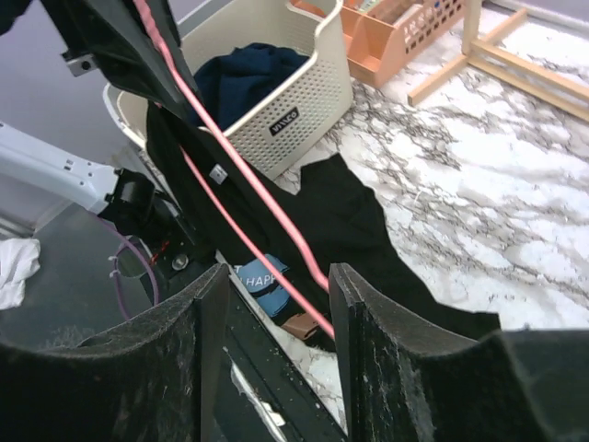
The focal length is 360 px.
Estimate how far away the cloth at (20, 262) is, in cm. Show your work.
Physical size ≈ 13.8 cm
Opposite edges: (20, 238), (20, 305)
Size in the image = 305 − 238 = 67 px
Depth = focal length × physical size ÷ size in the image = 360 × 13.8 ÷ 67 = 74.1 cm
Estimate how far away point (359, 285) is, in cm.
11.1
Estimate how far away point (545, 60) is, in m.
0.605
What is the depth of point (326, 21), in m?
0.507
